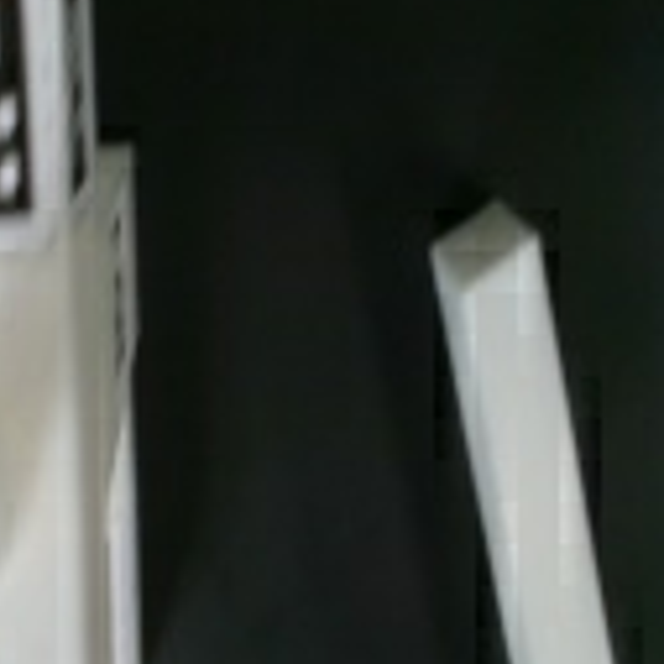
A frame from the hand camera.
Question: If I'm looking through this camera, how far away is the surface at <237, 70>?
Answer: Estimated at 22.5 cm.

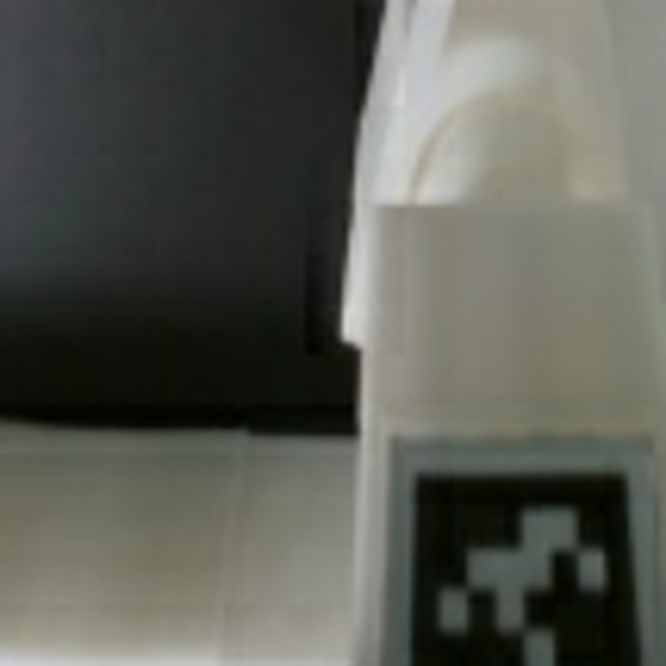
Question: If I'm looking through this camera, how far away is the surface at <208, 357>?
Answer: Estimated at 17.0 cm.

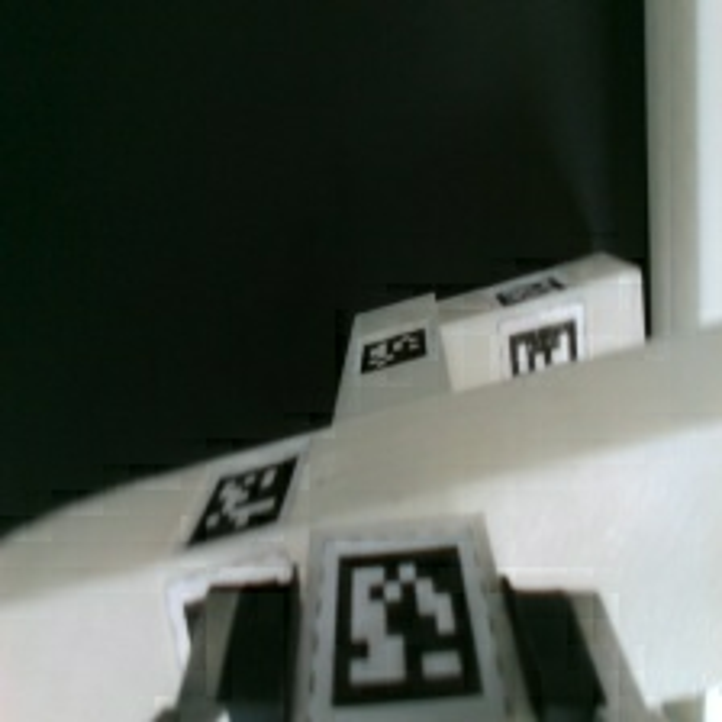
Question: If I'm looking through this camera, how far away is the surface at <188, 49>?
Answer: Estimated at 18.0 cm.

